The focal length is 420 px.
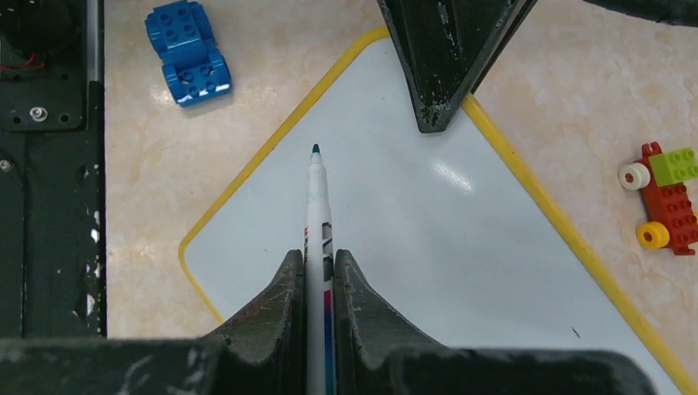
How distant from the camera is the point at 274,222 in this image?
284 mm

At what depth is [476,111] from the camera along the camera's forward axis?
19.2 centimetres

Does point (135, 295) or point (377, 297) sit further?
point (135, 295)

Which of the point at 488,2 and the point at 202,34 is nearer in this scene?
the point at 488,2

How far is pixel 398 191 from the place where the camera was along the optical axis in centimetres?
22.8

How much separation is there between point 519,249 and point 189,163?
1.008 feet

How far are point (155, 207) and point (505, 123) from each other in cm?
36.3

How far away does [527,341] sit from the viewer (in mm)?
219

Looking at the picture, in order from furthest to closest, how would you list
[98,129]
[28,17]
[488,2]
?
[98,129], [28,17], [488,2]

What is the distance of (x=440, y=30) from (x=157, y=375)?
16.7 cm

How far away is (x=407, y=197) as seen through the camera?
8.91 inches

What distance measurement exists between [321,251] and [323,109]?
4.74 inches

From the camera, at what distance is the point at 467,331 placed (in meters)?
0.23

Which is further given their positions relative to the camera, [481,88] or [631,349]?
[481,88]

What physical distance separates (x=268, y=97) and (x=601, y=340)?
33.7 cm

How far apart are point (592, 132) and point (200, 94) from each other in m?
0.41

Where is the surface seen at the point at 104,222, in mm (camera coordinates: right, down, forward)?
(-226, 23, 378)

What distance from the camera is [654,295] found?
44.9cm

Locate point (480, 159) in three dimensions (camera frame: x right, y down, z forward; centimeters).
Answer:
(6.2, -1.8, 19.9)

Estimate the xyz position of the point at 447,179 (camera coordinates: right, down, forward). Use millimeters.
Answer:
(49, -9, 211)

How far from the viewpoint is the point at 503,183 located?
198 mm

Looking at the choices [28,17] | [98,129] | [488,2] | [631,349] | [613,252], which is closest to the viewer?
[488,2]

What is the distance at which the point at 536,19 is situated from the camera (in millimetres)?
475
